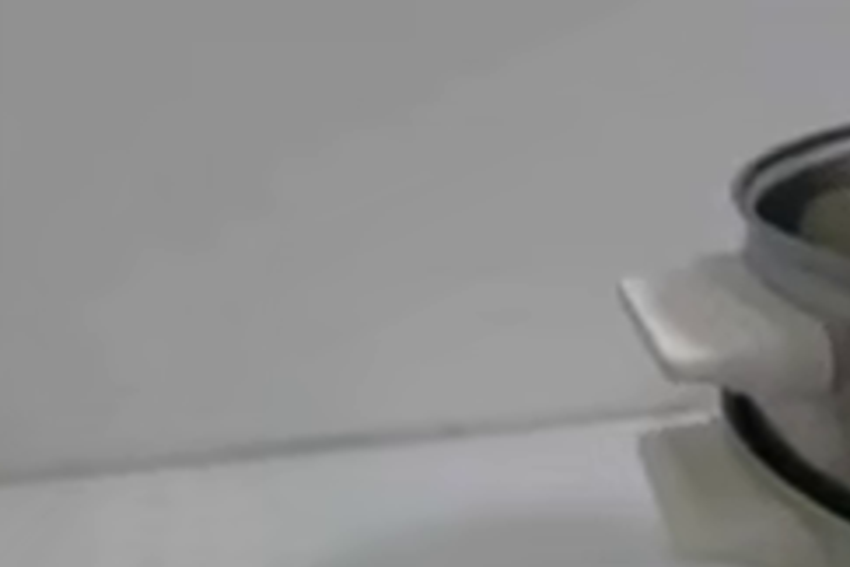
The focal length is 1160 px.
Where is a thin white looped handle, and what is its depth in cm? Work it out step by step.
Position in the image: (729, 334)
Edge pixels: (653, 354), (801, 314)
Size in pixels = sqrt((801 - 653)^2 + (354 - 314)^2) = 153 px
Physical size: about 4.2 cm
Distance = focal length * physical size / size in pixels = 1160 * 4.2 / 153 = 31.8 cm
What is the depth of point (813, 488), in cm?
33.3
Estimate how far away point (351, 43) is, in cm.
67.1
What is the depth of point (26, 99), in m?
0.688
